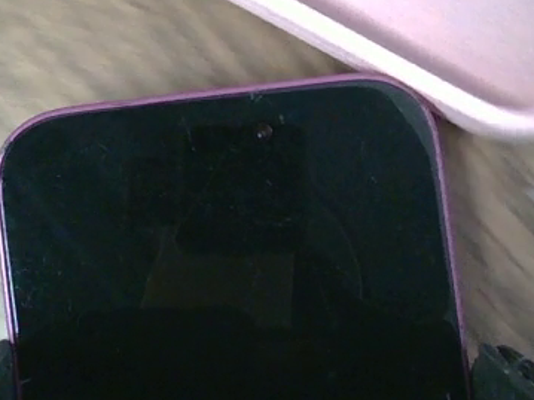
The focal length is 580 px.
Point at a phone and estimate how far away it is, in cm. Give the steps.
Position in the image: (231, 293)
Edges: (16, 347), (456, 295)
Apparent span = √((456 - 16)² + (347 - 295)²) = 443 px
Physical span ≈ 7.0 cm
Depth = focal length × physical span / apparent span = 580 × 7.0 / 443 = 9.2 cm
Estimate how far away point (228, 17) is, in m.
0.106
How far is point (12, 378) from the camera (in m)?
0.088
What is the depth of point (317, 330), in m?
0.090
